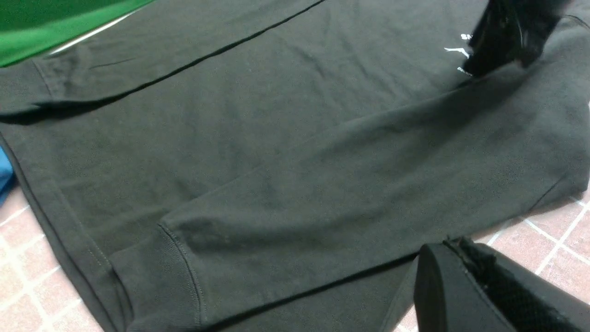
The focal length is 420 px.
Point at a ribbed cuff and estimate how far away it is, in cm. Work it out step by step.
Pixel: (150, 266)
Opposite edges: (125, 290), (191, 275)
Span in the image = √((191 − 125)² + (290 − 275)²) = 68 px
True span ≈ 5.3 cm
Distance from the camera = focal length × true span ÷ span in the image = 420 × 5.3 ÷ 68 = 32.7 cm
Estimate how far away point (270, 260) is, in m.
0.35
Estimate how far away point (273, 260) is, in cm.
34.8
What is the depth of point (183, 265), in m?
0.35
